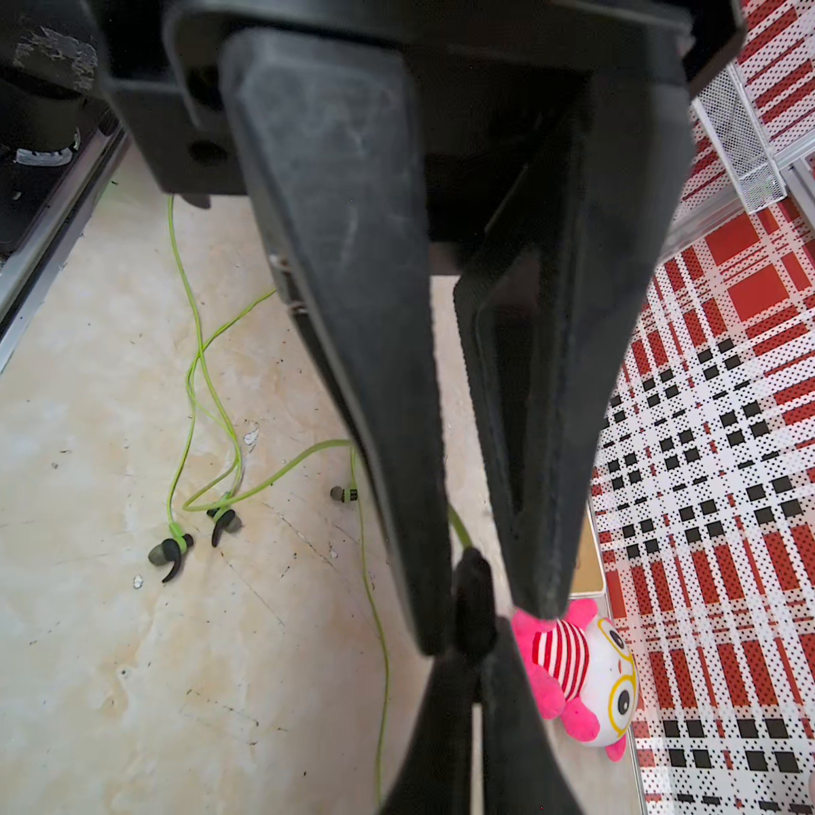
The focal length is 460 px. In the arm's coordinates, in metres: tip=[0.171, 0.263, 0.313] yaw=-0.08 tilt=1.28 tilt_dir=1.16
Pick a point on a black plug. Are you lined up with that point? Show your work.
Black plug: at (473, 590)
Spot straight below the gripper: (83, 738)
Offset right in the picture: about -0.009 m (as if seen from straight overhead; perspective puts the point's pixel right of the landing spot)
Offset up in the picture: about 0.009 m
Picture right, in the arm's axes = (cos(yaw), sin(yaw)) = (cos(-0.08), sin(-0.08)) = (0.997, -0.080)
Picture up, in the arm's axes = (-sin(yaw), cos(yaw)) = (0.080, 0.997)
Move = offset right * picture right + offset up * picture up = -0.009 * (0.997, -0.080) + 0.009 * (0.080, 0.997) = (-0.008, 0.010) m
Goal = tip + move = (0.171, 0.263) + (-0.008, 0.010) = (0.163, 0.273) m
Length of the move = sqrt((-0.008)^2 + 0.010^2) = 0.013 m
Lined up (within 0.02 m)? 0.013 < 0.02, so yes
